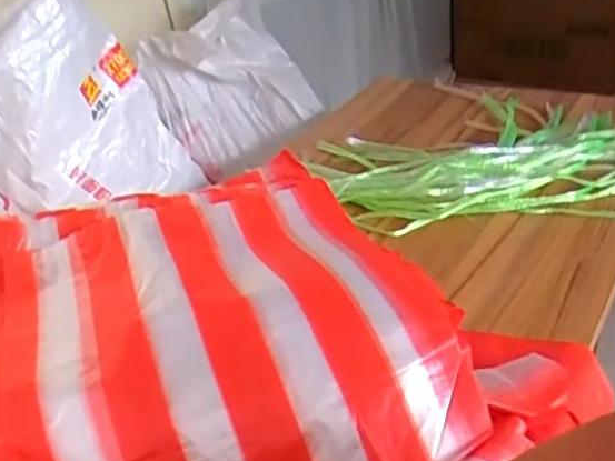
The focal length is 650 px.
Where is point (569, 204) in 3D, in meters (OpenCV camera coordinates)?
(0.287, -0.028, 0.714)

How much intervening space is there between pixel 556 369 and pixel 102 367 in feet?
1.10

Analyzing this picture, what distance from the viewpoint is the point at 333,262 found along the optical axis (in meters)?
0.53

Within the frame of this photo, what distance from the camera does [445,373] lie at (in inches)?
18.22

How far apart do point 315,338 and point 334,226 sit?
0.451 ft

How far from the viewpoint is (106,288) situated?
509 mm

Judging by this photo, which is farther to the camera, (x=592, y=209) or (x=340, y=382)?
(x=592, y=209)

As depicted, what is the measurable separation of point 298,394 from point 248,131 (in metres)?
0.74

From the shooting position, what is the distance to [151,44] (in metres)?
1.04

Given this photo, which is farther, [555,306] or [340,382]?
[555,306]

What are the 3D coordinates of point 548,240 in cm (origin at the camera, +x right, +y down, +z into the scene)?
(25.7, 1.1, 69.8)

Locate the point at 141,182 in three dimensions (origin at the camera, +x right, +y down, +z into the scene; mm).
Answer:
(-249, -72, 980)

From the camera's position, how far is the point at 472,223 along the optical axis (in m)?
0.72

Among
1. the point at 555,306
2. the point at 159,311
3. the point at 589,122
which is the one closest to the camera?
the point at 159,311

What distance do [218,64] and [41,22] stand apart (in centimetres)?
30.5

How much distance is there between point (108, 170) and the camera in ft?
3.15

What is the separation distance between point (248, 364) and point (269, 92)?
72.1 cm

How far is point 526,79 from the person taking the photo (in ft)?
5.41

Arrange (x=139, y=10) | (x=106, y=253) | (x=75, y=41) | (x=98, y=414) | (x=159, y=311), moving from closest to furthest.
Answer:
1. (x=98, y=414)
2. (x=159, y=311)
3. (x=106, y=253)
4. (x=75, y=41)
5. (x=139, y=10)

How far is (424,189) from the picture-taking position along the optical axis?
75.9cm

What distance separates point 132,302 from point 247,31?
0.72m

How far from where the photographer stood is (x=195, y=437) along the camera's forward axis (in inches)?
17.10

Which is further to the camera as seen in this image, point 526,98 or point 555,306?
point 526,98
